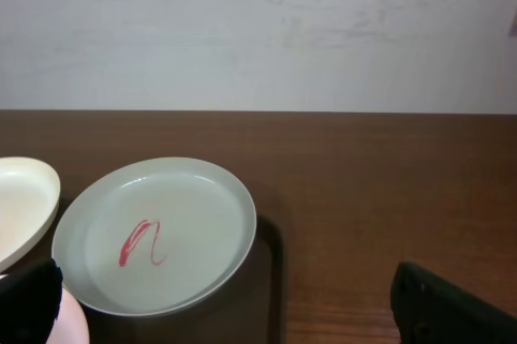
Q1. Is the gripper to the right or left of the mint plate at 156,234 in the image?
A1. right

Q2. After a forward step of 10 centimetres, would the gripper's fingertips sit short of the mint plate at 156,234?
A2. yes

